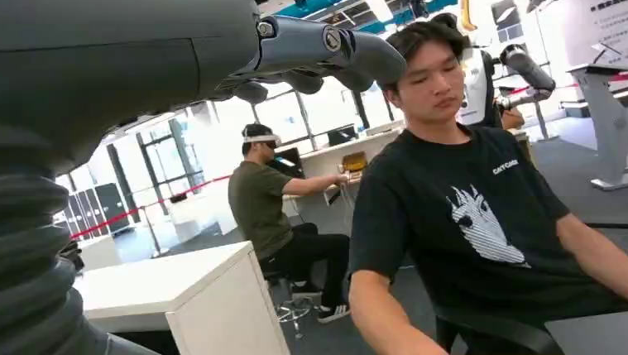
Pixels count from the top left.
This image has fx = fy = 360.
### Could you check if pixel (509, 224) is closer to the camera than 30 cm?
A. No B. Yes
A

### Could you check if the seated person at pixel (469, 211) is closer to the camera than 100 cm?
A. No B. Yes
B

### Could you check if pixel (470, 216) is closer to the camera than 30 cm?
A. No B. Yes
A

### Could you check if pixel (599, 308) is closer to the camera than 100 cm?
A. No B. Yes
B

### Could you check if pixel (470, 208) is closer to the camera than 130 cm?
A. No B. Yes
B

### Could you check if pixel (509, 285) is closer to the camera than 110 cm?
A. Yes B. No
A

